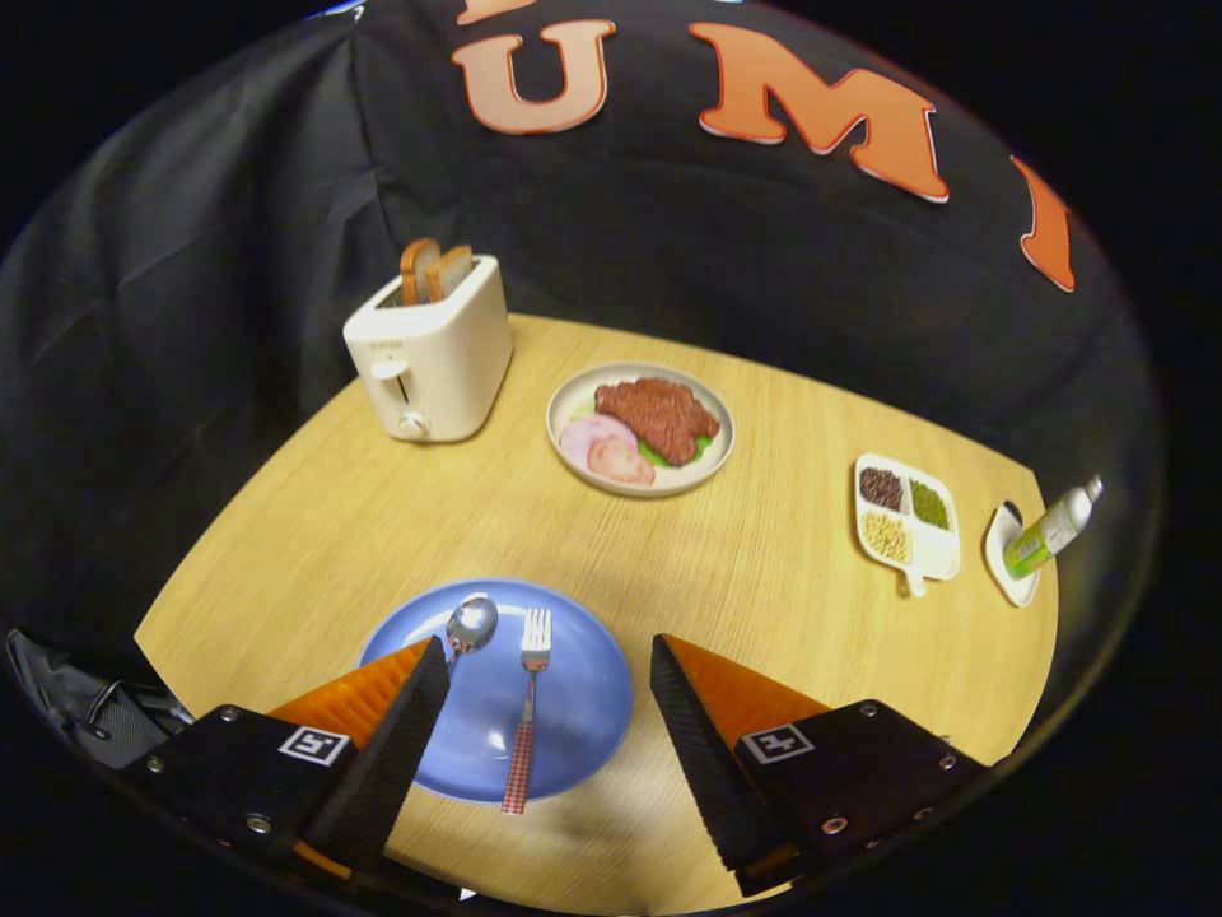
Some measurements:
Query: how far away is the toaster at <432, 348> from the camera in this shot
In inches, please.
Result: About 14.6 inches.
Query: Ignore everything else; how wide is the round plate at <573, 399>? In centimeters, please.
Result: 21.5 centimeters
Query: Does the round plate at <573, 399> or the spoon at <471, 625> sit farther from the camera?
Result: It's the round plate.
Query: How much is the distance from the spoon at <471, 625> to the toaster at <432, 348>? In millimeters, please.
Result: approx 287 millimeters
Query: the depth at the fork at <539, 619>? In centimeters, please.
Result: It's about 31.1 centimeters away.
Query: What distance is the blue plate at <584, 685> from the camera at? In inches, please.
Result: It's about 10.6 inches away.
